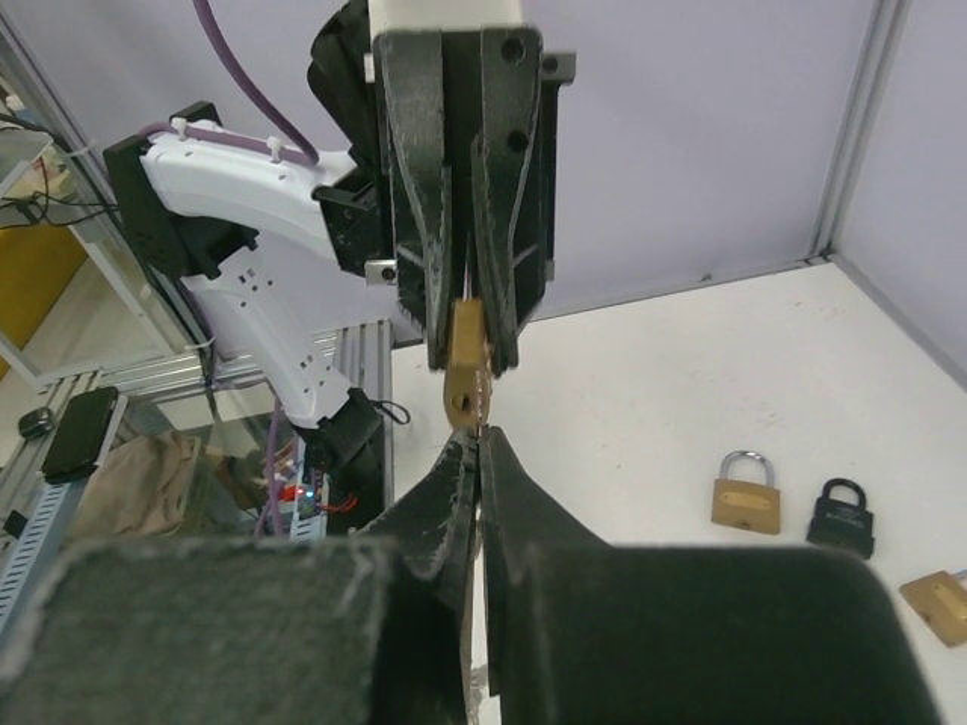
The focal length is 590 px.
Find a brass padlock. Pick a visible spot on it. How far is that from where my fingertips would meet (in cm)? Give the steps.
Where the fingertips would meet: at (480, 436), depth ~ 14.9 cm
Brass padlock: at (744, 505), depth ~ 61.6 cm
Ahead = object depth - fingertip depth = 61.6 - 14.9 = 46.7 cm
Right of the fingertips ~ 27.4 cm
Down from the fingertips ~ 12.8 cm
Total distance = sqrt(ahead**2 + right**2 + down**2) = sqrt(46.7**2 + 27.4**2 + 12.8**2) = 55.6 cm
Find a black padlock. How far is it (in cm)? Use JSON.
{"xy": [840, 524], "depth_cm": 57.7}
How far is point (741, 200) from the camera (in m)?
0.901
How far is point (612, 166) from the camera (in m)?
0.837
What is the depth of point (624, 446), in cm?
71.8
